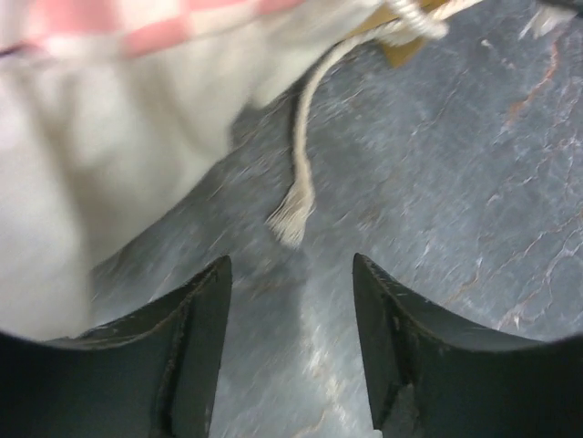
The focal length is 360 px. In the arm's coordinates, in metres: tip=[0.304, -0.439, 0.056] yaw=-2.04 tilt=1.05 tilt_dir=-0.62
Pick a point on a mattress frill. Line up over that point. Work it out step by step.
Mattress frill: at (91, 155)
Spot straight below the gripper: (272, 269)
Error right in the image ≈ -0.062 m
Error up in the image ≈ 0.022 m
Image right, in the arm's axes = (cos(yaw), sin(yaw)) = (cos(-2.04), sin(-2.04)) = (-0.452, -0.892)
Image up, in the arm's axes = (-sin(yaw), cos(yaw)) = (0.892, -0.452)
Move = error right × image right + error up × image up = -0.062 × (-0.452, -0.892) + 0.022 × (0.892, -0.452) = (0.048, 0.045) m
New position = tip + move = (0.304, -0.439) + (0.048, 0.045) = (0.352, -0.394) m
Distance to move = √(0.048² + 0.045²) = 0.066 m
Already lined up (within 0.02 m)? 0.066 ≥ 0.02, so no
